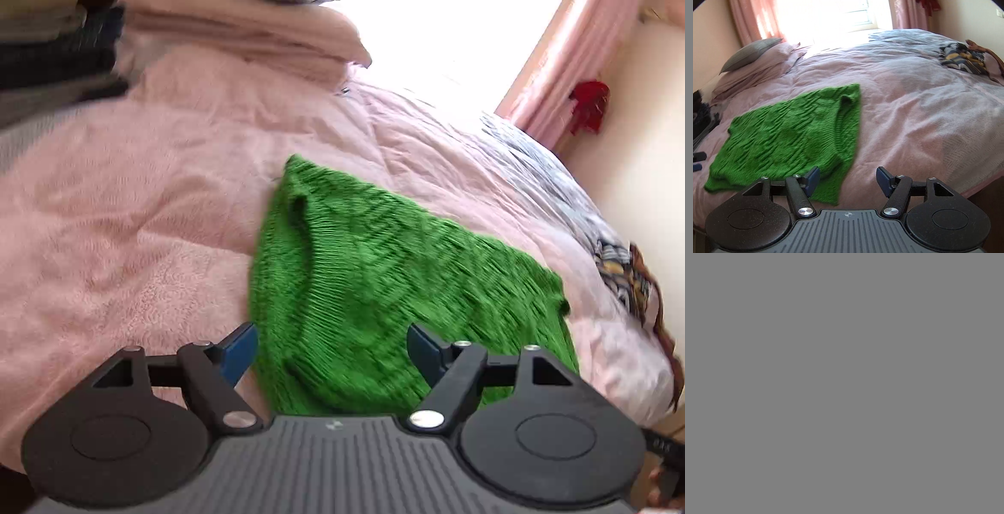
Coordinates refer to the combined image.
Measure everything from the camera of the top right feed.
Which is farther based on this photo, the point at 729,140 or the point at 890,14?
the point at 890,14

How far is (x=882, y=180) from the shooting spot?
0.367 ft

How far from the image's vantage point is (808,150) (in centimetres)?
22.4

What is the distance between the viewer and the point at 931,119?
0.775ft

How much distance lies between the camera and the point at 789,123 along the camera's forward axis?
276 mm

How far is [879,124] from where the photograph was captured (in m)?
0.269

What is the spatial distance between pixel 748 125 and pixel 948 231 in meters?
0.421

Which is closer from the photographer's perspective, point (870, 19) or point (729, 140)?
point (729, 140)

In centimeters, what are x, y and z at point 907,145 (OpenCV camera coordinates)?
(8.9, 1.5, 20.9)

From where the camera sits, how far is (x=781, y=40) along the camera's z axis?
0.917m

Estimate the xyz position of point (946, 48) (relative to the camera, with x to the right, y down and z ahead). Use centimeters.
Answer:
(45.4, -40.4, 47.2)

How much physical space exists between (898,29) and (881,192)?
1.553 metres

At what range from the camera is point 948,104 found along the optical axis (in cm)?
25.5

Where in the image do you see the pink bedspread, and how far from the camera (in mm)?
[907, 116], 264 mm

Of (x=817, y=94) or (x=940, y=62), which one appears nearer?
(x=817, y=94)

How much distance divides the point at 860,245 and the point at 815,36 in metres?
2.154

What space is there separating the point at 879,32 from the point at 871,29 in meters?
1.331

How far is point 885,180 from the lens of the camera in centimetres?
10.6
